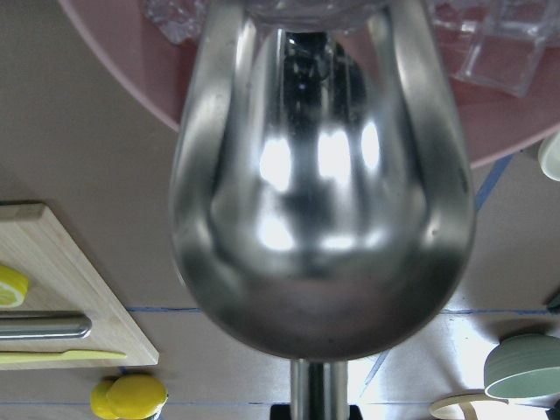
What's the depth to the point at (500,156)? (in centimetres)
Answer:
16.2
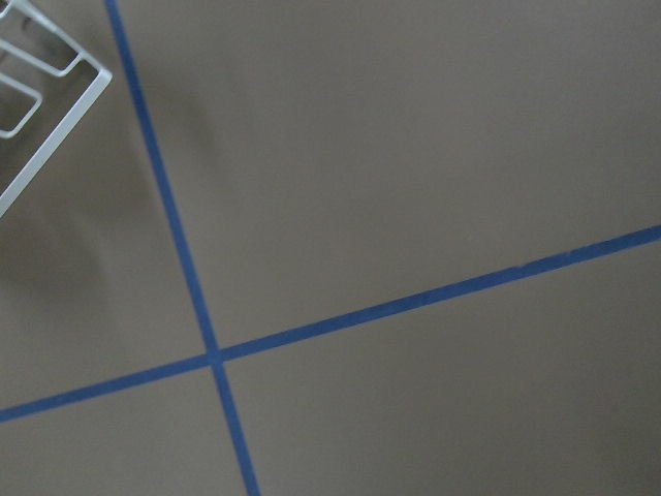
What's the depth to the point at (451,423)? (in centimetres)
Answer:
34.0
